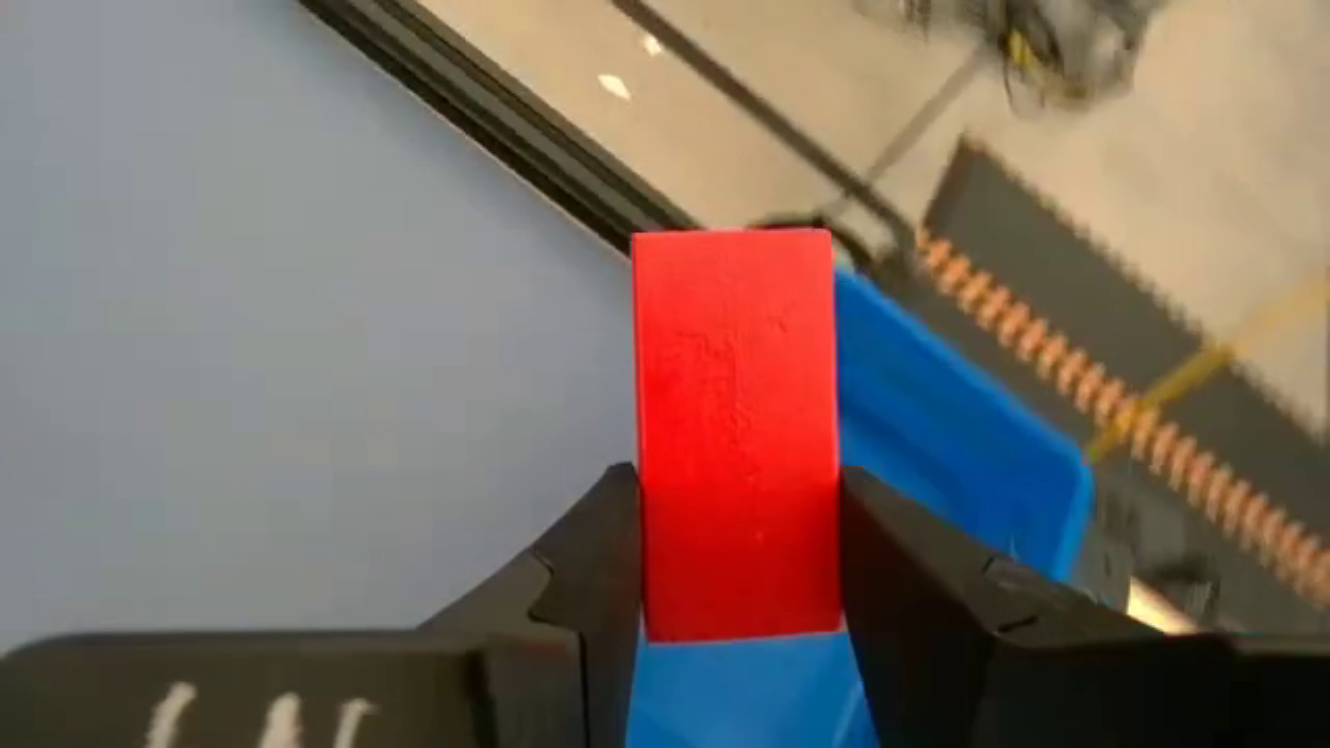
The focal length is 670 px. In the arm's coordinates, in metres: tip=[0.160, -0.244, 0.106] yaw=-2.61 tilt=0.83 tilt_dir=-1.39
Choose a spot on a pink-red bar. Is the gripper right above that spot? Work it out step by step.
Pink-red bar: at (732, 375)
Where the gripper would land: (732, 490)
Gap right in the picture ~ -0.008 m
Gap up in the picture ~ 0.013 m
Picture right, in the arm's axes = (cos(yaw), sin(yaw)) = (cos(-2.61), sin(-2.61)) = (-0.862, -0.507)
Picture up, in the arm's axes = (-sin(yaw), cos(yaw)) = (0.507, -0.862)
Move = gap right * picture right + gap up * picture up = -0.008 * (-0.862, -0.507) + 0.013 * (0.507, -0.862) = (0.013, -0.007) m
Target = tip + move = (0.160, -0.244) + (0.013, -0.007) = (0.173, -0.251) m
Distance to move = sqrt(0.013**2 + (-0.007)**2) = 0.015 m
Lined up (within 0.02 m)? 0.015 < 0.02, so yes
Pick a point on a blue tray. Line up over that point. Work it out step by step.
Blue tray: at (946, 458)
Where the gripper would land: (732, 490)
Gap right in the picture ~ 0.126 m
Gap up in the picture ~ 0.041 m
Picture right, in the arm's axes = (cos(yaw), sin(yaw)) = (cos(-2.61), sin(-2.61)) = (-0.862, -0.507)
Picture up, in the arm's axes = (-sin(yaw), cos(yaw)) = (0.507, -0.862)
Move = gap right * picture right + gap up * picture up = 0.126 * (-0.862, -0.507) + 0.041 * (0.507, -0.862) = (-0.088, -0.099) m
Target = tip + move = (0.160, -0.244) + (-0.088, -0.099) = (0.072, -0.343) m
Distance to move = sqrt((-0.088)**2 + (-0.099)**2) = 0.132 m
Lined up before the move (within 0.02 m)? 0.132 >= 0.02, so no
